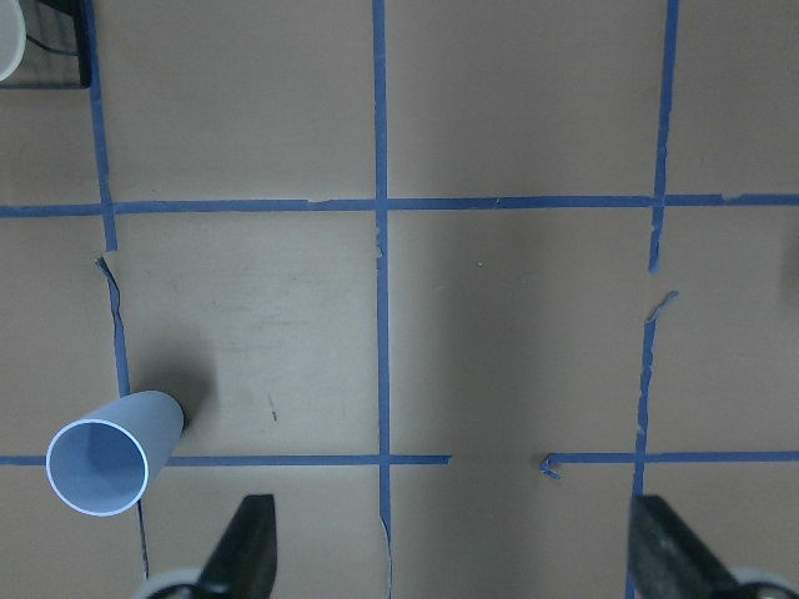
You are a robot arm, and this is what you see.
I need to move sideways to line up with the cup at (106, 454), and the move is 270 millimetres left.
From the viewpoint of this photo, the cup at (106, 454) is 500 millimetres away.
